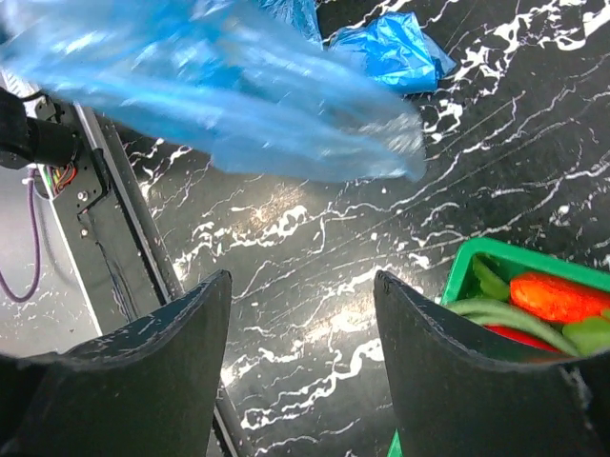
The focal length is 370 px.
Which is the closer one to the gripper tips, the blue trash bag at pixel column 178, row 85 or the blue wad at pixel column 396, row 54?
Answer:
blue trash bag
